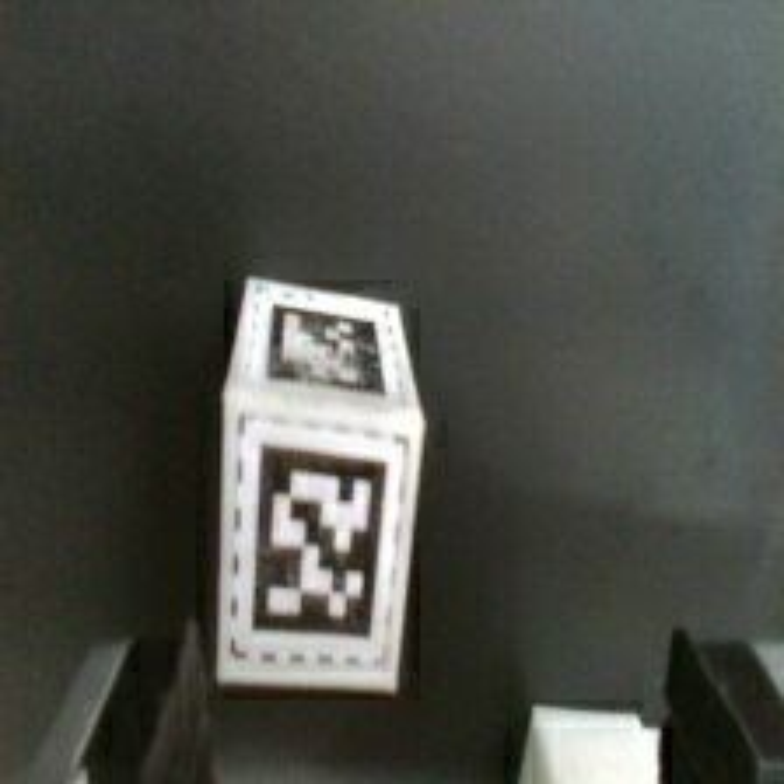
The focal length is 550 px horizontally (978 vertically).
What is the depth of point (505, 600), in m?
0.136
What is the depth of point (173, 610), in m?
0.125
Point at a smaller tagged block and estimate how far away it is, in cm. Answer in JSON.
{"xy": [323, 421], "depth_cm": 8.6}
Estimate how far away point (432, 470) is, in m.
0.125
